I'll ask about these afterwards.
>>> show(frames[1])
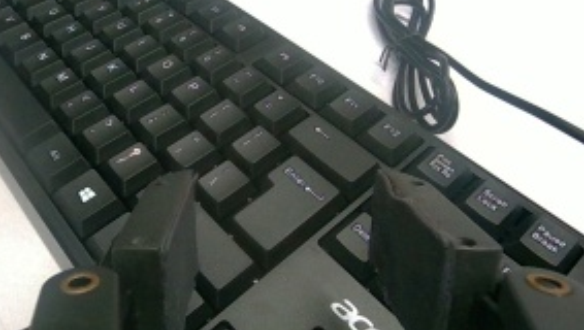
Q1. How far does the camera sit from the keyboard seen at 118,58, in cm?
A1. 18.7 cm.

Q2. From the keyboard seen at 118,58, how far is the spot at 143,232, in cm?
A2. 13.5 cm.

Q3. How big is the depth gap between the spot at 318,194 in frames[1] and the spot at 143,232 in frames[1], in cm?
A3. 7.3 cm.

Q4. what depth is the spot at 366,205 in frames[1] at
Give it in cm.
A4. 15.0 cm.

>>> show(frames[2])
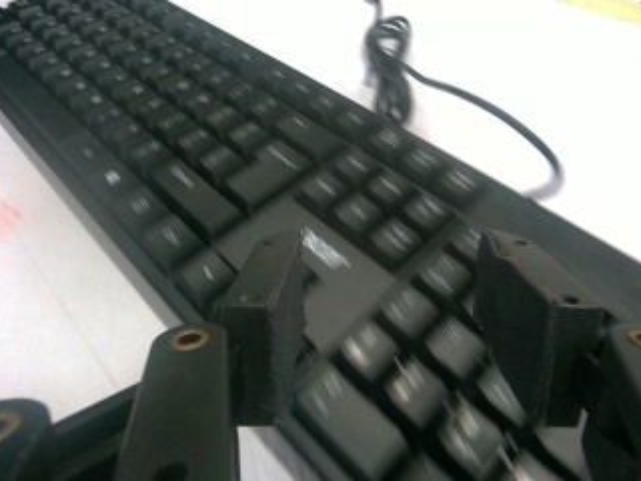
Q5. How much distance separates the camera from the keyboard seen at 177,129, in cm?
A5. 20.8 cm.

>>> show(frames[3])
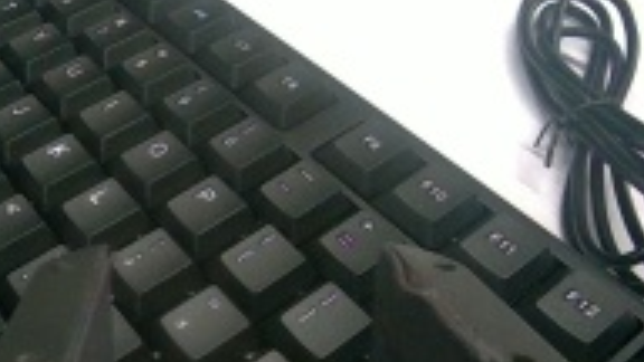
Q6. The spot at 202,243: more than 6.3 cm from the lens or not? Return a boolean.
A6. True

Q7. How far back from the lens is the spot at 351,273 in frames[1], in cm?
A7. 13.7 cm.

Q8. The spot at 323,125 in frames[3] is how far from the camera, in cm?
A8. 18.5 cm.

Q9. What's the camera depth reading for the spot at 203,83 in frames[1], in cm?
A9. 17.9 cm.

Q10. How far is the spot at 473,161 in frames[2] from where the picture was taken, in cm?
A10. 21.5 cm.

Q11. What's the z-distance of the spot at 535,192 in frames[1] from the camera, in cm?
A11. 18.6 cm.

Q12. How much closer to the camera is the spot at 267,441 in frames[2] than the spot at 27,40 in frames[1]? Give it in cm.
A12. 5.8 cm.

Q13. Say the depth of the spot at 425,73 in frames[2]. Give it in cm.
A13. 27.0 cm.

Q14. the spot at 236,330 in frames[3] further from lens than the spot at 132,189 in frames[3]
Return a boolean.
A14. False

